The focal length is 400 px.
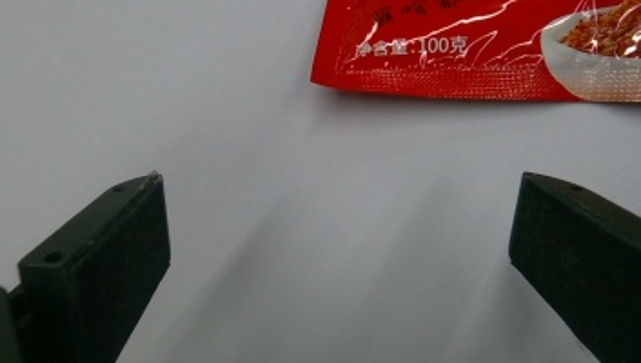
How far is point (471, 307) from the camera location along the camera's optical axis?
11.1 cm

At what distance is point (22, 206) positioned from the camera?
14.2cm

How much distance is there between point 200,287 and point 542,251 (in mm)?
93

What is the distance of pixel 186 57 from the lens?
16.5 centimetres

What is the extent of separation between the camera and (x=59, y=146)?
15.2 cm

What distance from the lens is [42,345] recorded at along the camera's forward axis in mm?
60

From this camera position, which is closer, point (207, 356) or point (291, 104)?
point (207, 356)

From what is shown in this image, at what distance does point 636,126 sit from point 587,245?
7.9 cm

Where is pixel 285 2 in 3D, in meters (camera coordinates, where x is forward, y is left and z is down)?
(0.173, 0.016, -0.080)

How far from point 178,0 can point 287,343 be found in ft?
0.530

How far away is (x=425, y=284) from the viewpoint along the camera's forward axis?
11.5 cm

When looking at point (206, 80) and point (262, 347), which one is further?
point (206, 80)

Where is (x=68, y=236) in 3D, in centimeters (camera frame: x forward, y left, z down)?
(6.5, 4.3, 1.0)

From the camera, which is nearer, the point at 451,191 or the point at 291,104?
the point at 451,191

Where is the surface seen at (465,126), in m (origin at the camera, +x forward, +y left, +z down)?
(0.136, -0.049, -0.019)

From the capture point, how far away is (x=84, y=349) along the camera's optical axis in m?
0.062

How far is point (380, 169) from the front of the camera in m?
0.132

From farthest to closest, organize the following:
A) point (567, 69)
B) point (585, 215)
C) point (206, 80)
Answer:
point (206, 80)
point (567, 69)
point (585, 215)

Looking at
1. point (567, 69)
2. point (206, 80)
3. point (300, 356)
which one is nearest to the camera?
point (300, 356)

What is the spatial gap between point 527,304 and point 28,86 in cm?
21.2

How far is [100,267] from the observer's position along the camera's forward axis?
0.214ft

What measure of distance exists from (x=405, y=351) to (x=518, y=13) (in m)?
0.113

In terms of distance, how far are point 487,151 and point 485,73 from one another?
0.026 metres
